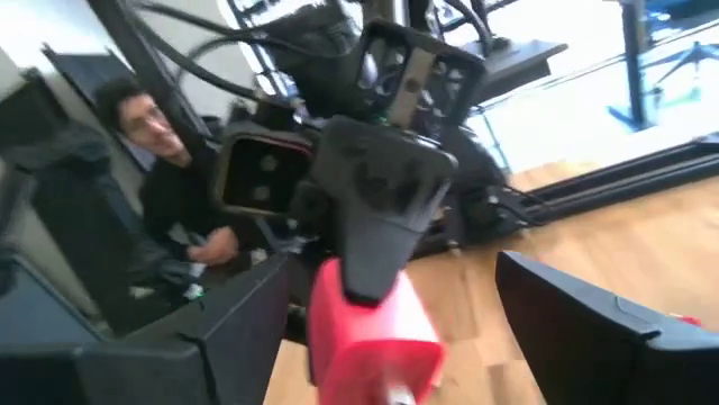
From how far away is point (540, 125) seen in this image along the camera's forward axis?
2416 millimetres

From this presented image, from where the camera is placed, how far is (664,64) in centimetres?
232.5

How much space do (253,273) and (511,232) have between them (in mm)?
535

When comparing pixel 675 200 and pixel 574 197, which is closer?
pixel 675 200

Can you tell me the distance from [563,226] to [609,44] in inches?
99.00

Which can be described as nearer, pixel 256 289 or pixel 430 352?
pixel 256 289

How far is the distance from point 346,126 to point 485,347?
0.363 metres

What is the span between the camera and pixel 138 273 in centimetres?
67.8

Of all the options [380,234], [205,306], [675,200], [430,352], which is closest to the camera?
[205,306]

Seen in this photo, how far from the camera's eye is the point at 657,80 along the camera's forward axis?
2.301 metres

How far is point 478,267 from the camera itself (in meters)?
0.537

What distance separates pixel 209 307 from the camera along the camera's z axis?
0.230 ft

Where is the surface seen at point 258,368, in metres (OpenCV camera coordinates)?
(-0.024, 0.037, 0.081)

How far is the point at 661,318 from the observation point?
6.5 centimetres

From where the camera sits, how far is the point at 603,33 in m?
2.362

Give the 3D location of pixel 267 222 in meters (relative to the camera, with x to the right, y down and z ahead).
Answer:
(-0.166, 0.031, 0.615)

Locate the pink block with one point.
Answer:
(371, 331)

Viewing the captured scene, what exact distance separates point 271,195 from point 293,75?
0.084m
